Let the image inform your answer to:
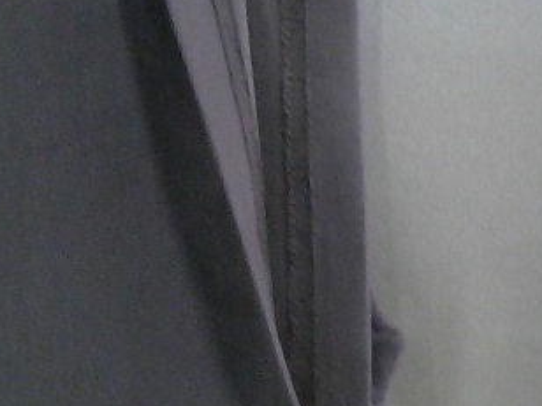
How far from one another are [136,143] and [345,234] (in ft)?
0.191

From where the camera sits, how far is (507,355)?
8.53 inches

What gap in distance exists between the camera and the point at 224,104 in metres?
0.214

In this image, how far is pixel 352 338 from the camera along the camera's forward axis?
0.211 metres

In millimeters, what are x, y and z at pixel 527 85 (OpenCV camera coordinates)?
(71, -33, 222)

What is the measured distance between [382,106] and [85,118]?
0.077 metres

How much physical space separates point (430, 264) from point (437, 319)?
15 mm

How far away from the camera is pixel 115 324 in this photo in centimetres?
21.0

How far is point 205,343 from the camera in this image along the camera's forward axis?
21.0 cm

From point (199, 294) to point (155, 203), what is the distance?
1.02 inches

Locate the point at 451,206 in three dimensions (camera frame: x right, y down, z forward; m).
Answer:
(0.049, 0.001, 0.219)

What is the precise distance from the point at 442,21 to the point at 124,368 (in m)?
0.125

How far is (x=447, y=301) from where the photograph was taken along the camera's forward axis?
21.7 centimetres

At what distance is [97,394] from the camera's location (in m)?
0.209

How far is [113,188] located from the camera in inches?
8.34

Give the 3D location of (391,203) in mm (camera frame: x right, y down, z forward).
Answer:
(32, 0, 218)

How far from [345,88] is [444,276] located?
0.188ft

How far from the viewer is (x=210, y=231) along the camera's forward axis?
0.697ft
